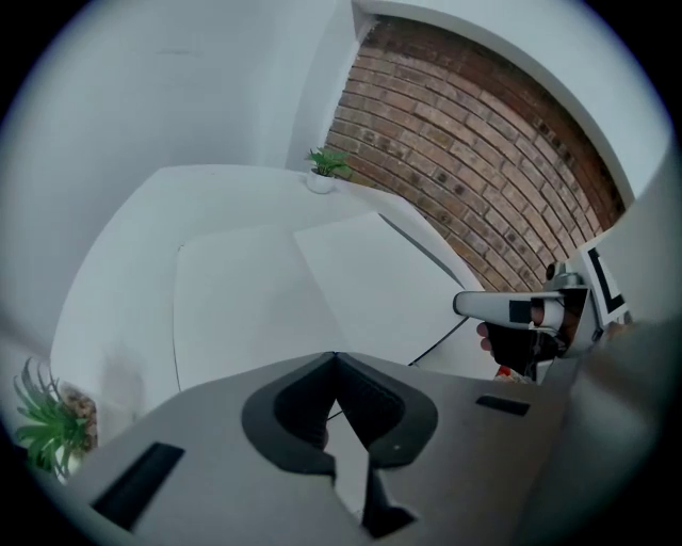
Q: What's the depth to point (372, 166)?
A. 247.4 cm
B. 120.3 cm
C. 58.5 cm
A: C
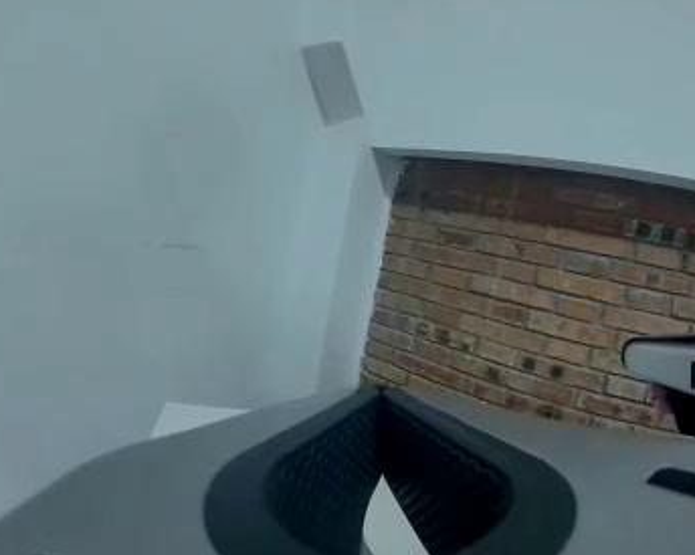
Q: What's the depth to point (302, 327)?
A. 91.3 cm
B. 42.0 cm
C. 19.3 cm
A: A
